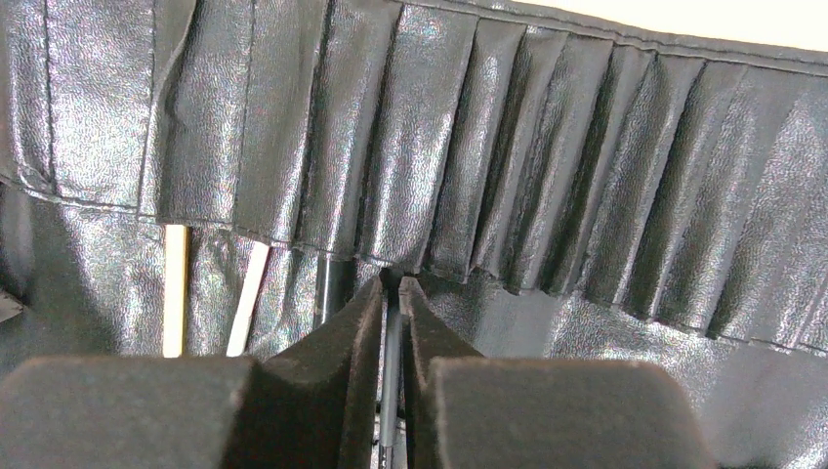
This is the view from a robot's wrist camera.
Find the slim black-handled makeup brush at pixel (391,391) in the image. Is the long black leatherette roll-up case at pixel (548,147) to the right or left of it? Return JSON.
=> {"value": "right"}
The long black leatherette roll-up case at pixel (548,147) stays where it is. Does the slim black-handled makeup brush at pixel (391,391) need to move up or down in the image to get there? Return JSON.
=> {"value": "up"}
